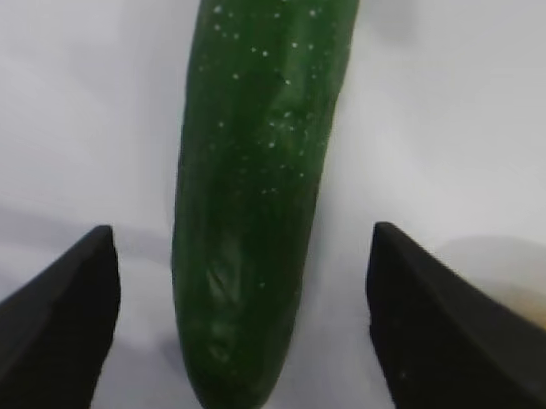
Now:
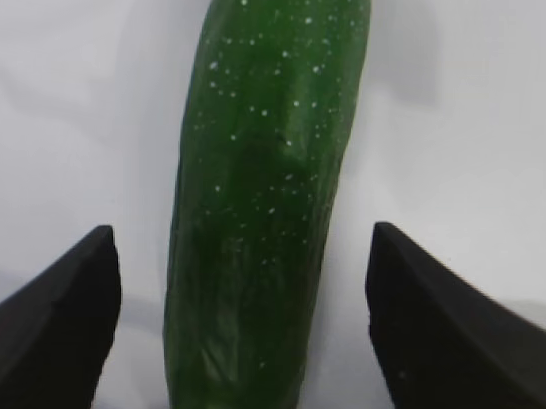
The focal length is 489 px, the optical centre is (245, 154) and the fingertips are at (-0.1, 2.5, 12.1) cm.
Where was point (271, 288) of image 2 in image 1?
[270, 218]
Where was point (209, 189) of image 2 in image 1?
[213, 125]
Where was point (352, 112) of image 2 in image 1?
[346, 56]
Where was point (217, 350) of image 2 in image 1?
[221, 272]
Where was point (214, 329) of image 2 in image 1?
[218, 253]
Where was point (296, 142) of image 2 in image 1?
[294, 81]
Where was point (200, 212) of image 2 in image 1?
[205, 147]
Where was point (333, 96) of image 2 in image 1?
[328, 40]
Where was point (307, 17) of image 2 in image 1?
out of view
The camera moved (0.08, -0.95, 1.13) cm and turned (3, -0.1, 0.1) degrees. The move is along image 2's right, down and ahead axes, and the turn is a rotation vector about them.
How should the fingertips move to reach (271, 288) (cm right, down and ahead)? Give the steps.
In image 1: (270, 218)
Lens distortion: small
With the camera's turn undone = (270, 218) rotated by (-3, 0.1, -0.1) degrees = (271, 244)
Shift in y = 244 - 288 = -44 px
Pixels from centre = 244 - 154 = 90 px
Depth = (focal length * move down - pixels from centre * move ahead) / shift = (489 * (-0.95) - 90 * 1.13) / (-44) = (-464.55 - 101.7) / (-44) = -566.25 / (-44) = 12.9 cm
Right of the camera = (x - centre x) * depth / focal length = (271 - 245) * 12.9 / 489 = 0.7 cm
Down from the camera = (y - centre y) * depth / focal length = (288 - 154) * 12.9 / 489 = 3.5 cm
From the fingertips = (right, down, depth) - fingertips = (0.7, 3.5, 12.9) - (-0.1, 2.5, 12.1) = (0.8, 1.0, 0.8) cm
Would closing now pinch that exact spot? maybe
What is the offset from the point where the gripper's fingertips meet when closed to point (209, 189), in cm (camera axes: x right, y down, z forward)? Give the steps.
In image 1: (213, 125)
Lens distortion: small
With the camera's turn undone = (213, 125) rotated by (-3, 0.1, -0.1) degrees = (214, 151)
Shift in y = 151 - 189 = -38 px
Pixels from centre = 151 - 154 = -3 px
Depth = (focal length * move down - pixels from centre * move ahead) / shift = (489 * (-0.95) - (-3) * 1.13) / (-38) = (-464.55 - (-3.39)) / (-38) = -461.16 / (-38) = 12.1 cm
Right of the camera = (x - centre x) * depth / focal length = (209 - 245) * 12.1 / 489 = -0.9 cm
Down from the camera = (y - centre y) * depth / focal length = (189 - 154) * 12.1 / 489 = 0.9 cm
From the fingertips = (right, down, depth) - fingertips = (-0.9, 0.9, 12.1) - (-0.1, 2.5, 12.1) = (-0.8, -1.6, 0.0) cm
Would closing now pinch that exact spot? maybe
